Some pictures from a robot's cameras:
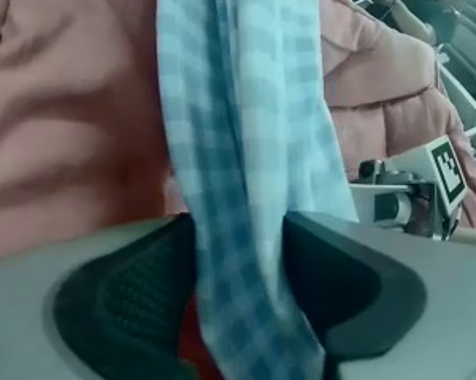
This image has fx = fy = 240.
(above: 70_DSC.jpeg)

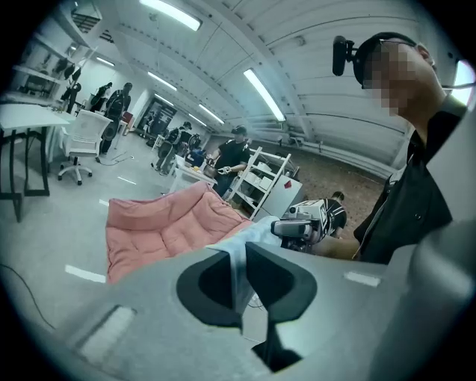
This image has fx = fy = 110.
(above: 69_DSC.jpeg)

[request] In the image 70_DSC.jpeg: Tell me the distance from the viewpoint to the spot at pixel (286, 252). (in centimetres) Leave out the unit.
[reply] 11.6
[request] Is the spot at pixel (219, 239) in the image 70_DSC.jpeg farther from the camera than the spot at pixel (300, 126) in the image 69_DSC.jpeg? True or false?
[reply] False.
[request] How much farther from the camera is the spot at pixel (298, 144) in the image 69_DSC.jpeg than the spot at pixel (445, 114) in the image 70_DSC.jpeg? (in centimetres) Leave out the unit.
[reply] 231.7
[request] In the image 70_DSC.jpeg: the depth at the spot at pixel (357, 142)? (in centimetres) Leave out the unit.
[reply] 43.8
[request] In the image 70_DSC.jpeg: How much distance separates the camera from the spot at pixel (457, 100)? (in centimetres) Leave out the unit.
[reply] 186.9
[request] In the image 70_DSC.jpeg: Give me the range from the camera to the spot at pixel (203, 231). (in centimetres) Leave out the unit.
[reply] 11.8
